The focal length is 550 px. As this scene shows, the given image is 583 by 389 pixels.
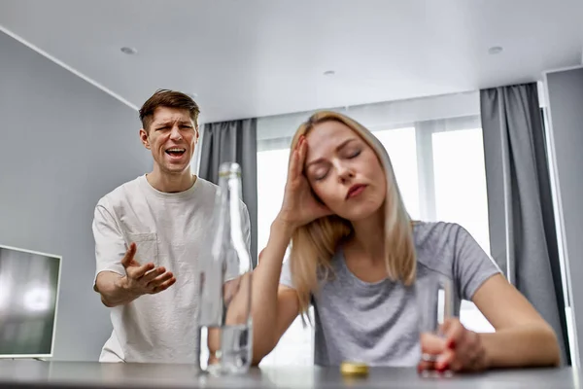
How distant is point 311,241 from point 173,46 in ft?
9.56

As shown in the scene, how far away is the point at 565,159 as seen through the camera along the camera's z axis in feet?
13.3

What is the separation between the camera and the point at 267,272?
43.8 inches

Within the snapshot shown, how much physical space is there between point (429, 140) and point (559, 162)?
107cm

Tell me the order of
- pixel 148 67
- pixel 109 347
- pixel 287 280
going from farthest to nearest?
pixel 148 67, pixel 109 347, pixel 287 280

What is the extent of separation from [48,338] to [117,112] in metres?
1.98

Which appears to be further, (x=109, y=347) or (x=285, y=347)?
(x=285, y=347)

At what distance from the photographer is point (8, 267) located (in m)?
3.14

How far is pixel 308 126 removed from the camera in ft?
4.00

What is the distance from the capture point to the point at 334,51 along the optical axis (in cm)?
382

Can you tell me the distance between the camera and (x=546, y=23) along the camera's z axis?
11.6ft

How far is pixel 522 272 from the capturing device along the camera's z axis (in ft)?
13.6

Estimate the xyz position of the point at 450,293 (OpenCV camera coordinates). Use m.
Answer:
(0.20, 0.13, 0.69)

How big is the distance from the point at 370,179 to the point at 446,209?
3632mm

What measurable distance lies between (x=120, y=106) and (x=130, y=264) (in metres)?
3.54

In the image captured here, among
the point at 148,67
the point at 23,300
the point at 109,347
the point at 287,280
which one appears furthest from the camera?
the point at 148,67

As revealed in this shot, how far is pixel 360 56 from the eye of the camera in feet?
12.9

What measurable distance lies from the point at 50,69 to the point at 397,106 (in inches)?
112

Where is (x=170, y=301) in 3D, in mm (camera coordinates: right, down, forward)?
(-436, 387, 1970)

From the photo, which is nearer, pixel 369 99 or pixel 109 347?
pixel 109 347

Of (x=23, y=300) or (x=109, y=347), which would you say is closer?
(x=109, y=347)

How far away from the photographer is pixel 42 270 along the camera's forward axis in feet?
11.1

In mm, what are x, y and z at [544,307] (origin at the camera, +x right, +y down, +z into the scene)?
(1850, 827, 3992)
